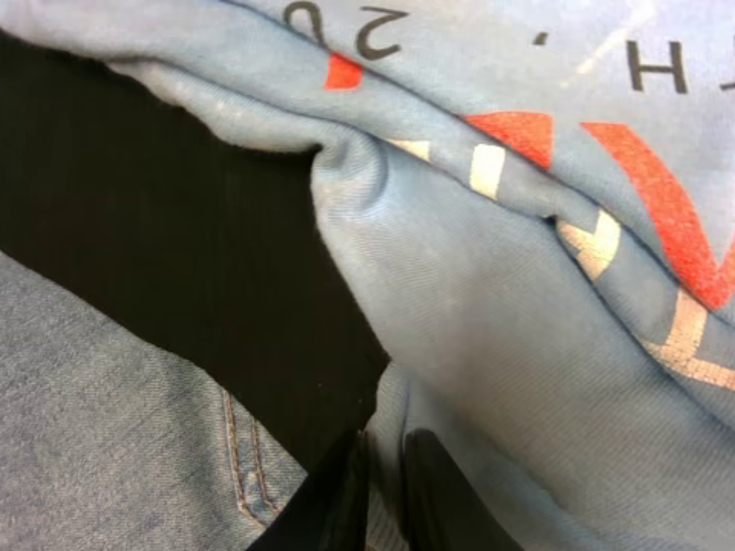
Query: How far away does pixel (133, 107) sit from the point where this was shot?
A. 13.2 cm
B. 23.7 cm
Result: A
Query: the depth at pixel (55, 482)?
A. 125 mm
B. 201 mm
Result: A
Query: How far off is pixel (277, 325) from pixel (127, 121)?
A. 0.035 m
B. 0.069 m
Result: B
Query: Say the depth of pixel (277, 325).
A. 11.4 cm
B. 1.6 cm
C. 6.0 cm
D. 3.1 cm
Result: A
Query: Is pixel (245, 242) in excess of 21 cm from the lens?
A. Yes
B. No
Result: B
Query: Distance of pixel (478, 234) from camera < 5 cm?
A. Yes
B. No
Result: B
